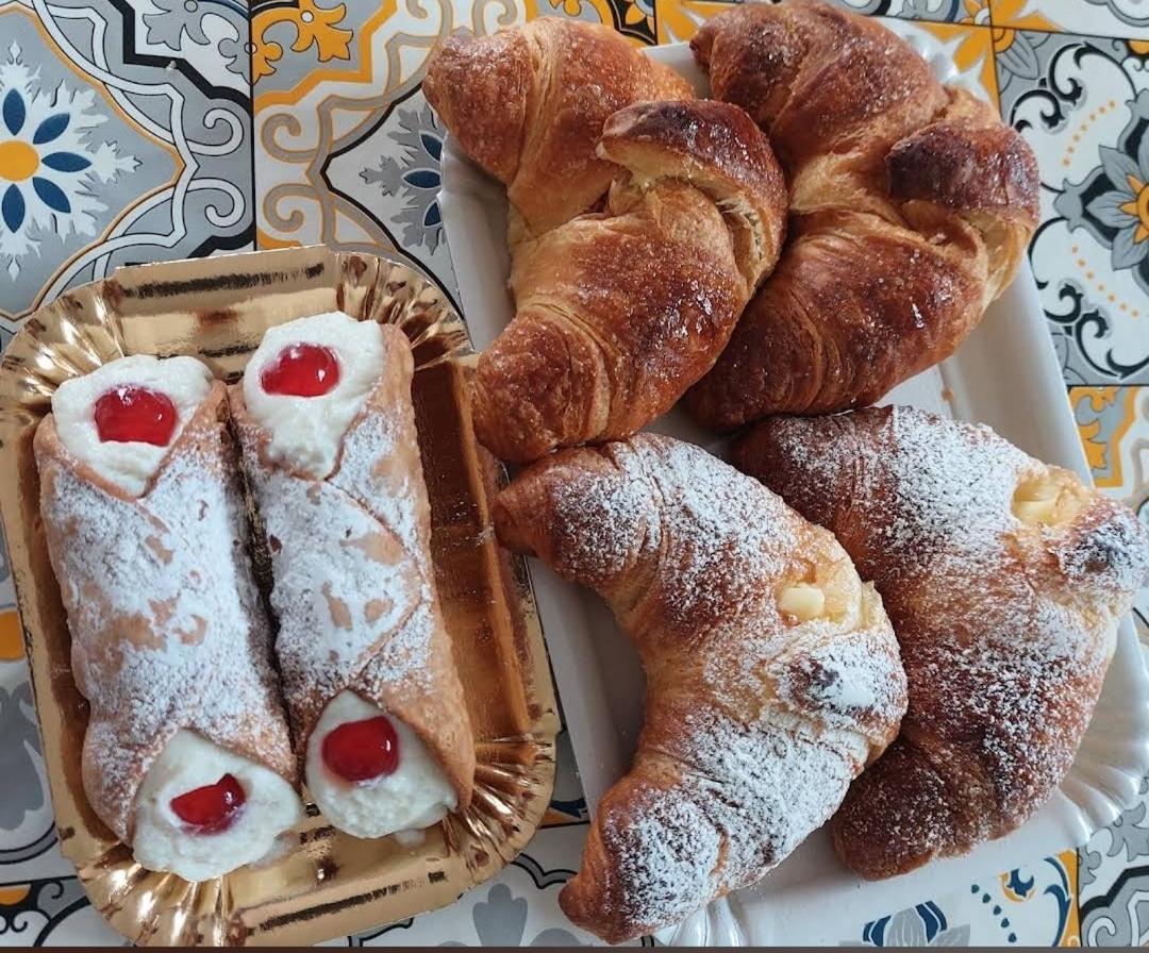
The breadth of the croissant near (710, 668) is about 0.060 meters.
The maximum extent of the candied red cherry near (134, 416) is roughly 0.020 meters.
distance from the croissant near (710, 668) to the candied red cherry near (134, 416) is roughly 0.152 meters
Measured from the camera, the candied red cherry near (134, 416) is 0.386 meters away.
